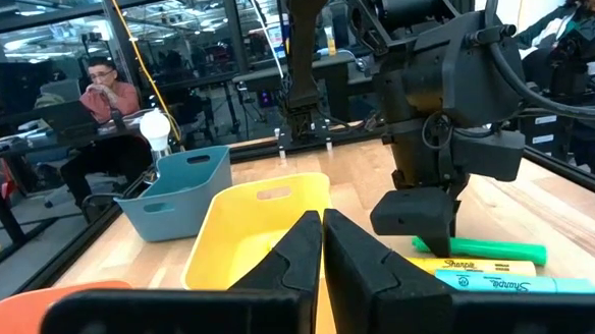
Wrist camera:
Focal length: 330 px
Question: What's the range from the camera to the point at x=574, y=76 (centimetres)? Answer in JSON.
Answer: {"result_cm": 72.1}

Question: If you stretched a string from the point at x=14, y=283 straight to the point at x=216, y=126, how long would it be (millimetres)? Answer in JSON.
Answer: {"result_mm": 2127}

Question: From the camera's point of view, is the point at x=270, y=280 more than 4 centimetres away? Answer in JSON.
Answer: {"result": true}

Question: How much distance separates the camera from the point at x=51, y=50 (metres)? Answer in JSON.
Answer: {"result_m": 3.308}

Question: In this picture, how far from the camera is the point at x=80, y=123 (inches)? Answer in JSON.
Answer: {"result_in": 83.0}

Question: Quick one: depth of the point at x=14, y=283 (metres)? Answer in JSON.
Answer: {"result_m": 2.009}

